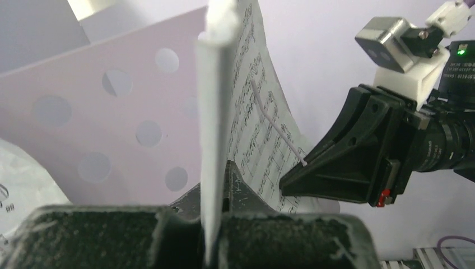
1. How far past the fingertips, in the pointing direction, is the pale-lilac perforated music stand at (112, 140)?
It's 2.4 centimeters.
2. Is the pale-lilac perforated music stand at (112, 140) left or right of the robot hand?
Should be left.
